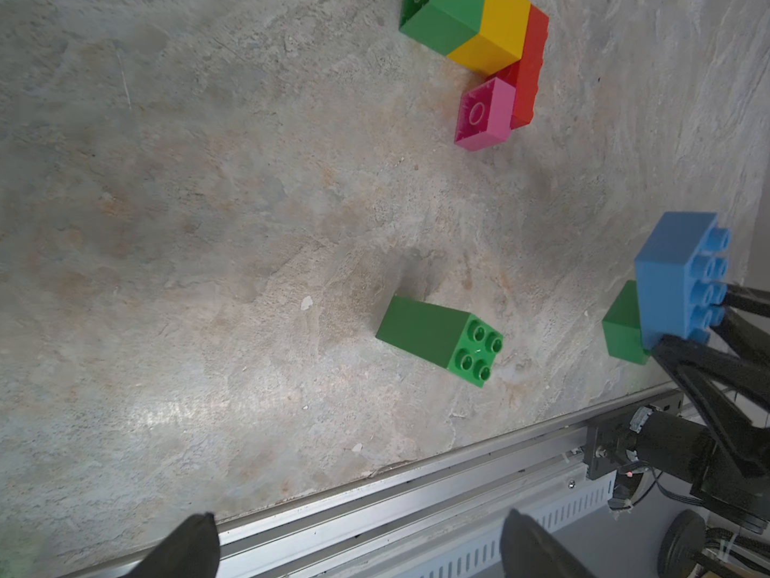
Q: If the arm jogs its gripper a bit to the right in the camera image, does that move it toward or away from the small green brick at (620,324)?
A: toward
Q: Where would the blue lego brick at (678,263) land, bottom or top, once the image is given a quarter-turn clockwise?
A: bottom
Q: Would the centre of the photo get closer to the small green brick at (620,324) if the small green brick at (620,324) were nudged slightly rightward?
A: no
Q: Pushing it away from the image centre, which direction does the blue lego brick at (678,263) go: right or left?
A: right
